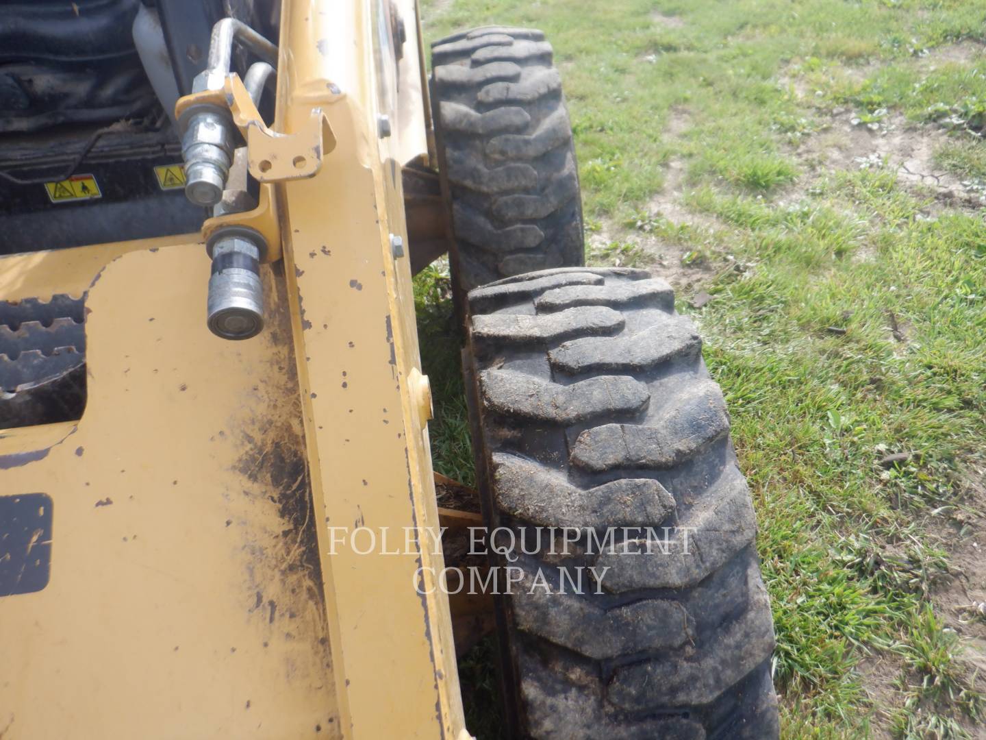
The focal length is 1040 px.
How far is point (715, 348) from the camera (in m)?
2.05
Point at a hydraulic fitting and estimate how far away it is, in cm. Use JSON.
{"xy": [214, 118], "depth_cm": 101.3}
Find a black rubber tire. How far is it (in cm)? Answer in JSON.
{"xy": [506, 155], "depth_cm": 173.4}
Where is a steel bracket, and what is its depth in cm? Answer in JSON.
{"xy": [266, 157], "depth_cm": 96.0}
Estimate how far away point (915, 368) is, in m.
1.97
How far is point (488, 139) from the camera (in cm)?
174.5
